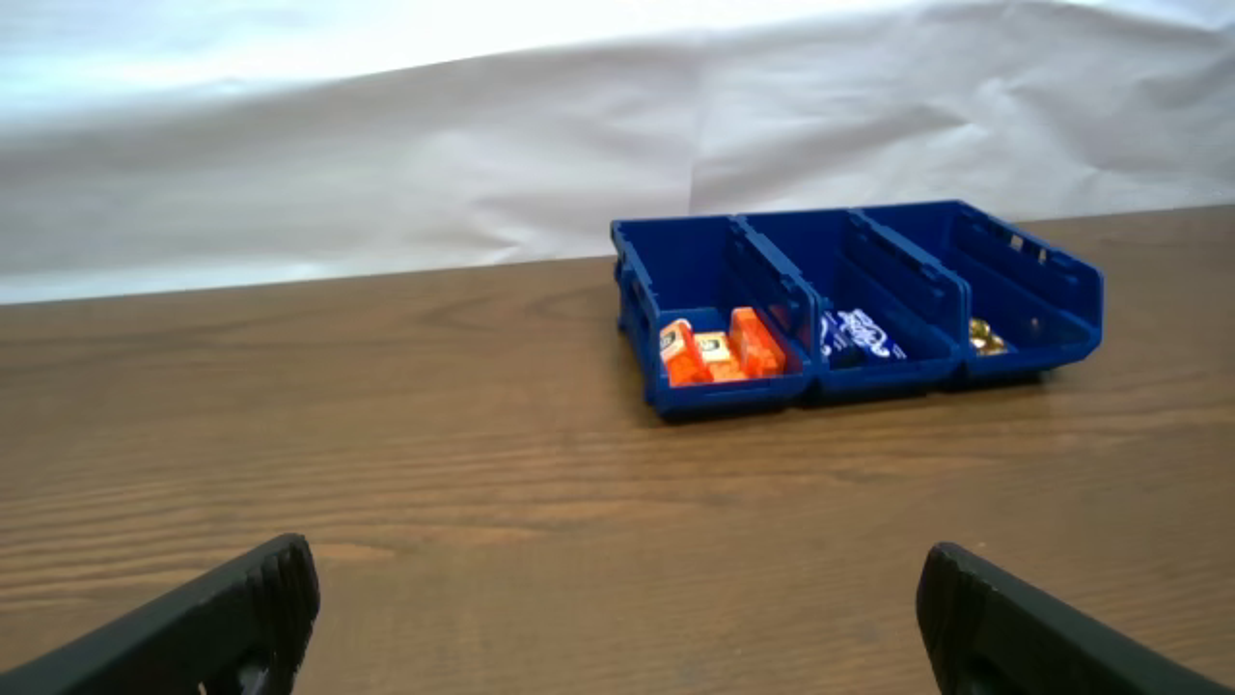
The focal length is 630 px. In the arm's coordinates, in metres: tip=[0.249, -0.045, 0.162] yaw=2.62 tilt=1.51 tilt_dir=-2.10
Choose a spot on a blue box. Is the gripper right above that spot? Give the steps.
Blue box: at (923, 263)
Spot straight below the gripper: below the picture
Gap right in the picture ≈ 0.191 m
Gap up in the picture ≈ 0.331 m
Picture right, in the arm's axes = (cos(yaw), sin(yaw)) = (cos(2.62), sin(2.62)) = (-0.867, 0.498)
Picture up, in the arm's axes = (-sin(yaw), cos(yaw)) = (-0.498, -0.867)
Move = gap right × picture right + gap up × picture up = 0.191 × (-0.867, 0.498) + 0.331 × (-0.498, -0.867) = (-0.330, -0.192) m
Goal = tip + move = (0.249, -0.045) + (-0.330, -0.192) = (-0.081, -0.237) m
Distance to move = √((-0.330)² + (-0.192)²) = 0.382 m
Lined up (within 0.02 m)? 0.382 ≥ 0.02, so no
